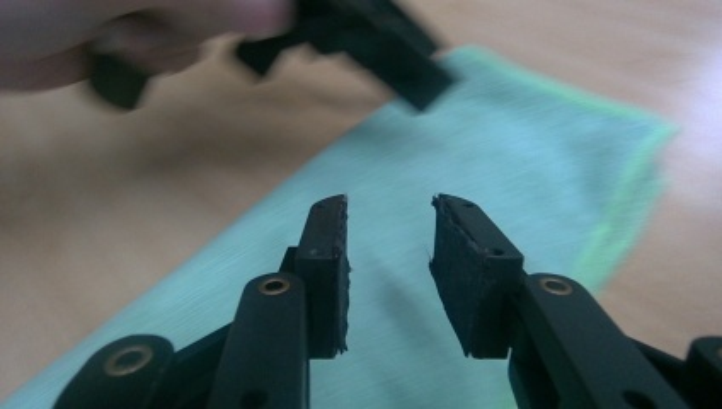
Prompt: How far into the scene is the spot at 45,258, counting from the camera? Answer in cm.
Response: 15.7 cm.

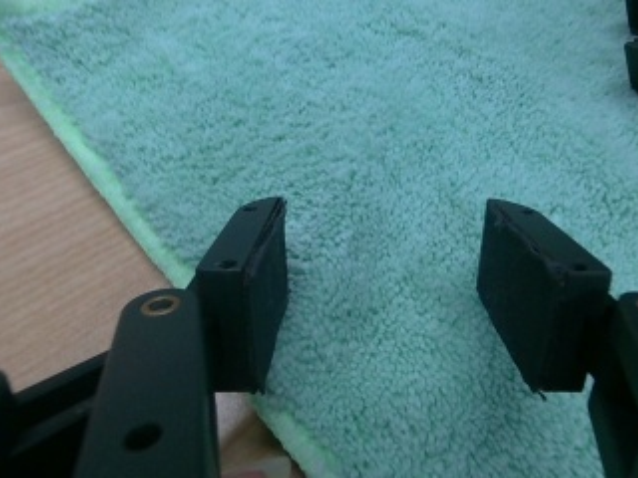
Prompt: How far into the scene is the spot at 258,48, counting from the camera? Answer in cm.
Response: 14.8 cm.

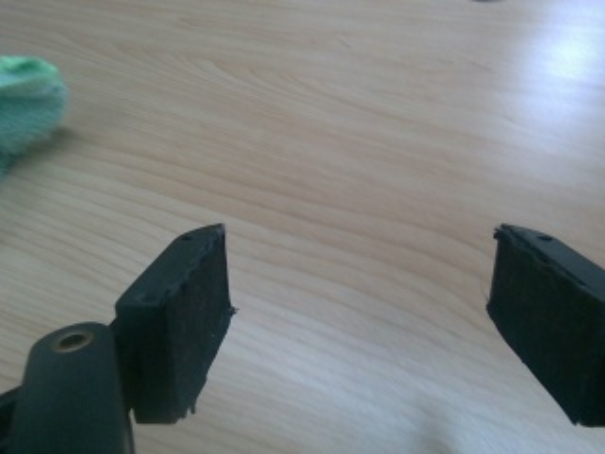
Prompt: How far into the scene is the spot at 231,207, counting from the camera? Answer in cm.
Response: 20.5 cm.

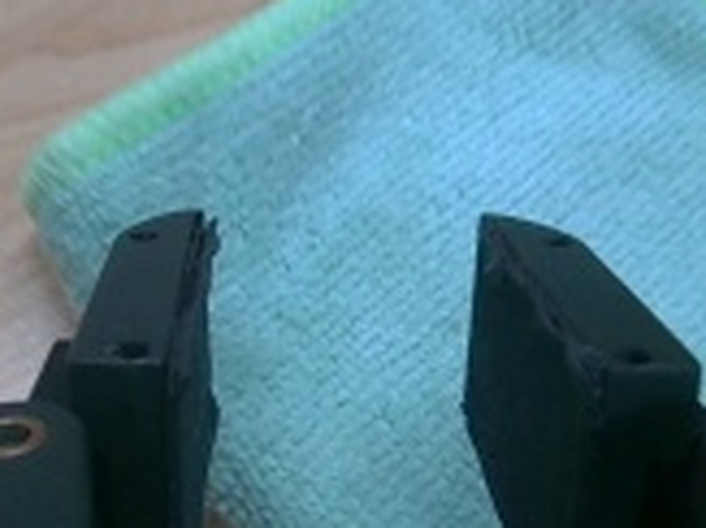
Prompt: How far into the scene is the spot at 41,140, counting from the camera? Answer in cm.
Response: 14.3 cm.

